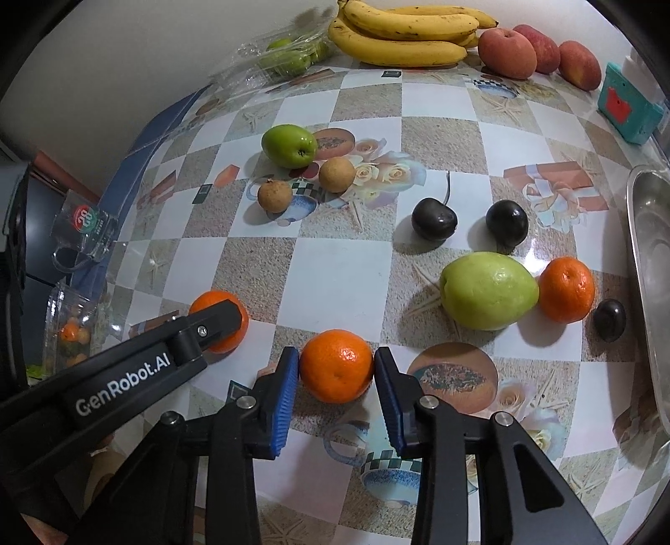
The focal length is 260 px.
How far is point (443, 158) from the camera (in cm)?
15.9
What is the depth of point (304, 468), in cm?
12.7
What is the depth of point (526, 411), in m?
0.101
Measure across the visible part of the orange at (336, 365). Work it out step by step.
Actual size ≈ 3.5 cm
Edges: (336, 329), (336, 403)
Size in pixels = 403 − 329 = 74 px
